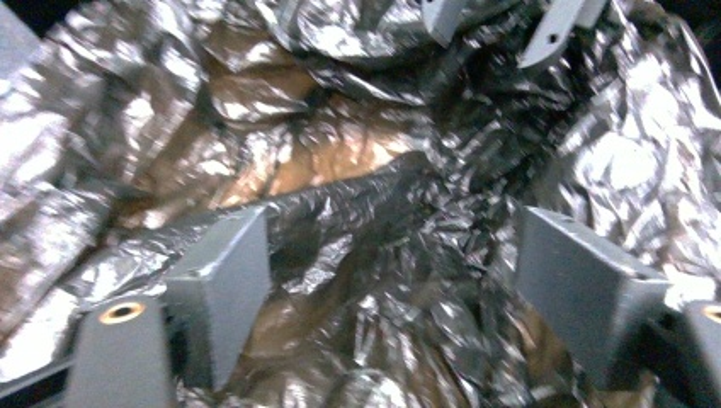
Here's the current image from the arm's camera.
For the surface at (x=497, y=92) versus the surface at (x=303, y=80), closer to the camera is the surface at (x=497, y=92).
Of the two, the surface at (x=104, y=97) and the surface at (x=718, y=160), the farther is the surface at (x=104, y=97).
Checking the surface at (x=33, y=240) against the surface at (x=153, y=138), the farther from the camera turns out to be the surface at (x=153, y=138).
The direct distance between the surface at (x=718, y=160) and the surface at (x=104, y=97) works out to 201 mm.
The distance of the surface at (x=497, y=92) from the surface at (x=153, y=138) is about 147 mm.
